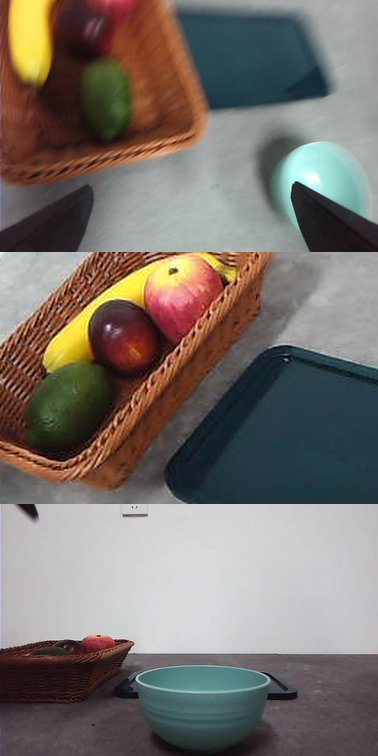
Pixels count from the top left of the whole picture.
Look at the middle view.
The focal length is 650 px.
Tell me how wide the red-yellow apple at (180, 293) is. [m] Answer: 0.066m
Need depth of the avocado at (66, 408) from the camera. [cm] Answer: 51.4cm
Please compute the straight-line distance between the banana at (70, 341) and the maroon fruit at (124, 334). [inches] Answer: 2.5in
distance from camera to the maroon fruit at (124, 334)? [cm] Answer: 54.3cm
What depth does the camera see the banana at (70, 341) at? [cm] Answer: 57.8cm
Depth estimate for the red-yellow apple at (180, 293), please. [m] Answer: 0.539m
